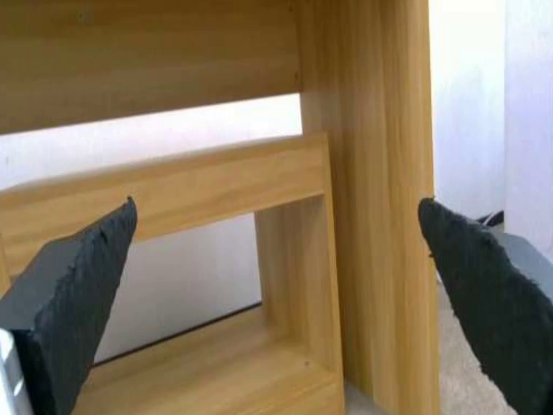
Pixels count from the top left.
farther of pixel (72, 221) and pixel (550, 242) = Pixel (550, 242)
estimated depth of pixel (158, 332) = 112.2 cm
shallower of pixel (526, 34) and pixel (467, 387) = Pixel (467, 387)
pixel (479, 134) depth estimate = 173.7 cm
